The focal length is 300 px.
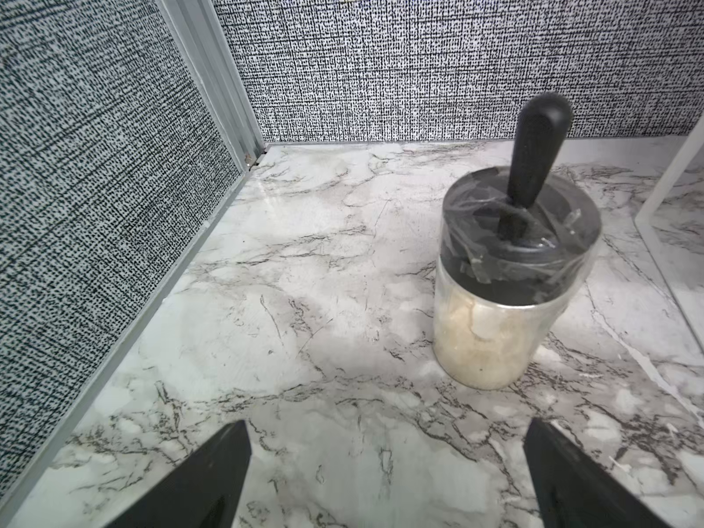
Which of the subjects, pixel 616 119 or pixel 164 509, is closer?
pixel 164 509

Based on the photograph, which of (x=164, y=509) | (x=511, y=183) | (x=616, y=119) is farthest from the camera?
(x=616, y=119)

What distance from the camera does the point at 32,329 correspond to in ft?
0.863

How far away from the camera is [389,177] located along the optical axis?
0.337 meters

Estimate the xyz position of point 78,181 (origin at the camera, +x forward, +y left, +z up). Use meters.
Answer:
(0.294, 0.243, 0.070)

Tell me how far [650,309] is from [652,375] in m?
0.049

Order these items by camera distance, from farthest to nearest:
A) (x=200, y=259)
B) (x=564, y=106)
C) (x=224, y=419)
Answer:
(x=200, y=259)
(x=224, y=419)
(x=564, y=106)

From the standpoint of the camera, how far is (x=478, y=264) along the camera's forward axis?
0.110m

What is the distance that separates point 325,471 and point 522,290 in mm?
136

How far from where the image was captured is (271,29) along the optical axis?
38.4 centimetres

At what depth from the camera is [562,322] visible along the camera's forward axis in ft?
0.623

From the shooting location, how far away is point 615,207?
0.250 m

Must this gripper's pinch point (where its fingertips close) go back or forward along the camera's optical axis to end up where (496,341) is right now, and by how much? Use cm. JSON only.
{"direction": "forward", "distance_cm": 3.7}

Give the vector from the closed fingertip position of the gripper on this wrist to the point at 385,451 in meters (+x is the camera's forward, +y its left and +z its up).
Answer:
(0.068, -0.009, -0.046)

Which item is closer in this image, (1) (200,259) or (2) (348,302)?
(2) (348,302)

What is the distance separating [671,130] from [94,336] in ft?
2.205

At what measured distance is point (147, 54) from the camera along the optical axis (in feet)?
1.123

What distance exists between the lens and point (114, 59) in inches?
12.51

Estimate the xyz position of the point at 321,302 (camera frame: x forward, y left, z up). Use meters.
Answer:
(0.236, 0.023, -0.029)

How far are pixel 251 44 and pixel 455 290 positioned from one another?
424 millimetres

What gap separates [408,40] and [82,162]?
1.170 feet

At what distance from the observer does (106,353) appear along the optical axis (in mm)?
287

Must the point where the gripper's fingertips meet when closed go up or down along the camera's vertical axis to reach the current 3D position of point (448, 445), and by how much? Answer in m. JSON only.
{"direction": "down", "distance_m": 0.043}

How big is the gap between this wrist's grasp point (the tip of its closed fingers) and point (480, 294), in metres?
0.063

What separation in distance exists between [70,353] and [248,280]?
0.158m

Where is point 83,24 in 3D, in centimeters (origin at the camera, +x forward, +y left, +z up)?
(29.6, 23.9, 20.1)

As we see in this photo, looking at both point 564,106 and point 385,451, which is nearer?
point 564,106
